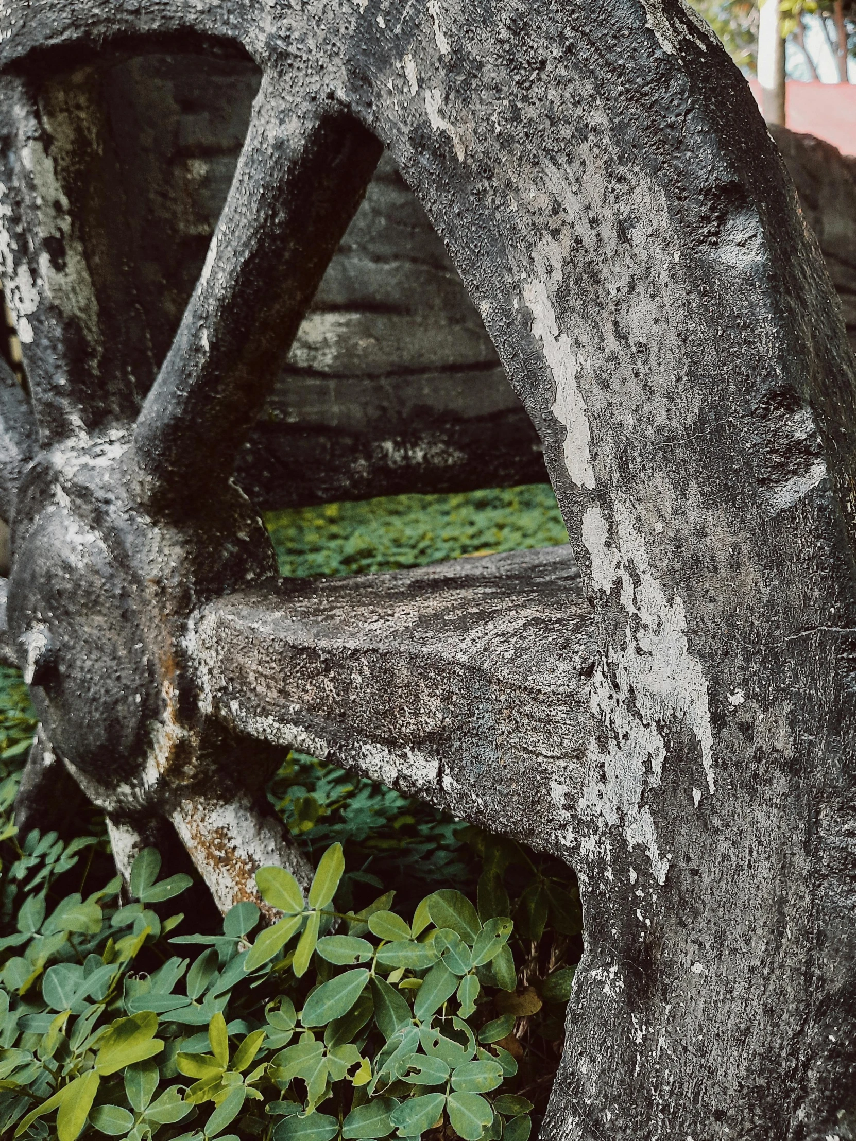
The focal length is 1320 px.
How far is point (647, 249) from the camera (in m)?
0.632
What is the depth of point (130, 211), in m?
1.089
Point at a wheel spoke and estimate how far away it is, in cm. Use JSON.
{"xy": [252, 289], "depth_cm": 83.7}
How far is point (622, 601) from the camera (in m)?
0.661
